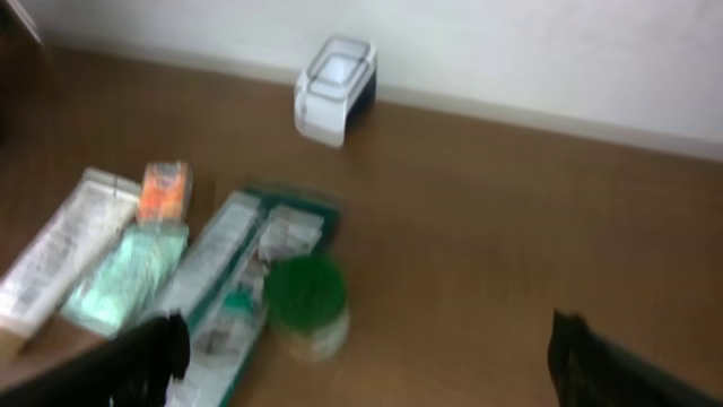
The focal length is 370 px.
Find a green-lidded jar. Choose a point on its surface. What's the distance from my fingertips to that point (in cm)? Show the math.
Where the fingertips would meet: pixel (357, 336), depth ≈ 9.5 cm
Green-lidded jar: pixel (305, 289), depth ≈ 29.2 cm
Ahead = object depth - fingertip depth = 29.2 - 9.5 = 19.7 cm
Right of the fingertips ≈ -4.2 cm
Down from the fingertips ≈ 3.5 cm
Straight-line distance = √(ahead² + right² + down²) = √(19.7² + (-4.2)² + 3.5²) = 20.4 cm
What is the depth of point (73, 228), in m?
0.401
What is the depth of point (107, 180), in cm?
51.1
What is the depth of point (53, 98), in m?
0.676
